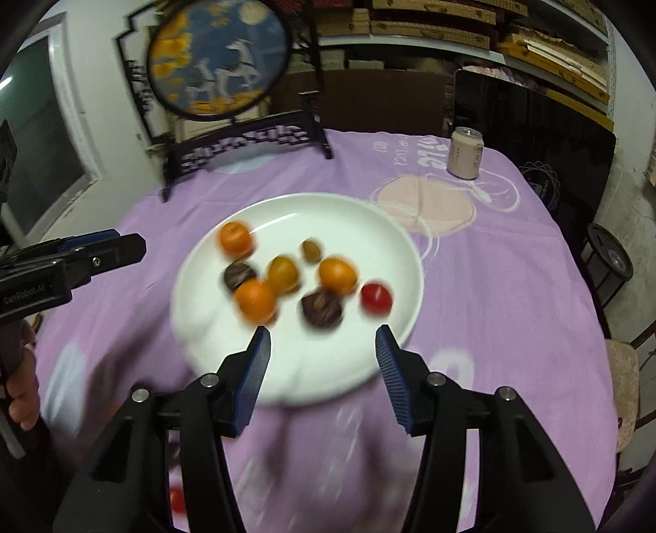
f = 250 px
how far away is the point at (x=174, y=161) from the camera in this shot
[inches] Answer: About 18.5in.
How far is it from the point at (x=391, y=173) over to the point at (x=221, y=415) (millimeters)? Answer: ~441mm
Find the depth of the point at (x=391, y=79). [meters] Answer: Somewhere near 0.834m.
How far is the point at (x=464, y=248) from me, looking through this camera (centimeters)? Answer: Roughly 27.7cm from the viewpoint.
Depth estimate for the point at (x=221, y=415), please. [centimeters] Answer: 6.3cm, roughly.
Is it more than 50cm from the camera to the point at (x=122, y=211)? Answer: yes
